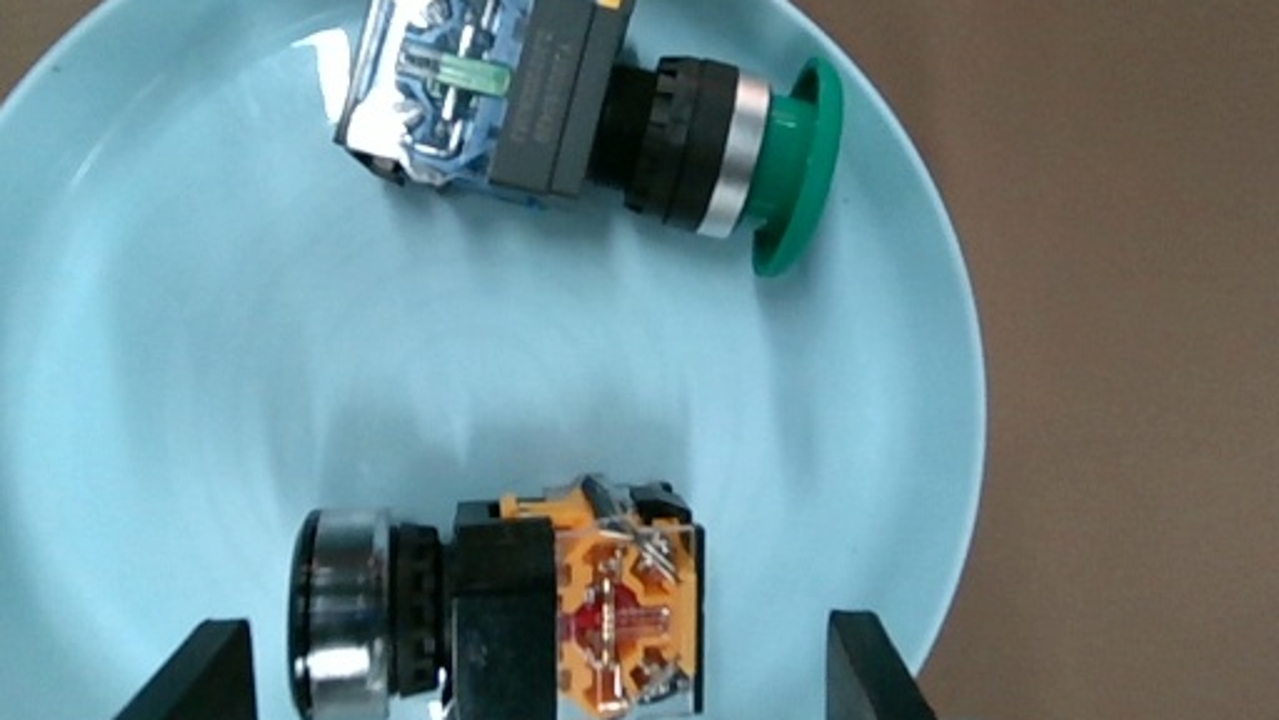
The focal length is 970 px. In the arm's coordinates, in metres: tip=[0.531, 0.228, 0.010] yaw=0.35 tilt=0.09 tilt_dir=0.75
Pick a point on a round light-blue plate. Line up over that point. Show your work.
Round light-blue plate: pixel (78, 383)
Going straight down, the gripper lands at: (546, 635)
Error right in the picture: about -0.083 m
Error up in the picture: about 0.043 m
Picture right, in the arm's axes = (cos(yaw), sin(yaw)) = (cos(0.35), sin(0.35)) = (0.939, 0.343)
Picture up, in the arm's axes = (-sin(yaw), cos(yaw)) = (-0.343, 0.939)
Move = error right * picture right + error up * picture up = -0.083 * (0.939, 0.343) + 0.043 * (-0.343, 0.939) = (-0.093, 0.012) m
Target = tip + move = (0.531, 0.228) + (-0.093, 0.012) = (0.438, 0.240) m
Distance to move = sqrt((-0.093)^2 + 0.012^2) = 0.094 m
Lined up to begin with (within 0.02 m)? 0.094 >= 0.02, so no
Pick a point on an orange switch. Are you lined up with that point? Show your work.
Orange switch: pixel (503, 618)
Going straight down, the gripper lands at: (546, 635)
Error right in the picture: about -0.007 m
Error up in the picture: about 0.007 m
Picture right, in the arm's axes = (cos(yaw), sin(yaw)) = (cos(0.35), sin(0.35)) = (0.939, 0.343)
Picture up, in the arm's axes = (-sin(yaw), cos(yaw)) = (-0.343, 0.939)
Move = error right * picture right + error up * picture up = -0.007 * (0.939, 0.343) + 0.007 * (-0.343, 0.939) = (-0.009, 0.004) m
Target = tip + move = (0.531, 0.228) + (-0.009, 0.004) = (0.522, 0.232) m
Distance to move = sqrt((-0.009)^2 + 0.004^2) = 0.010 m
Lined up (within 0.02 m)? 0.010 < 0.02, so yes
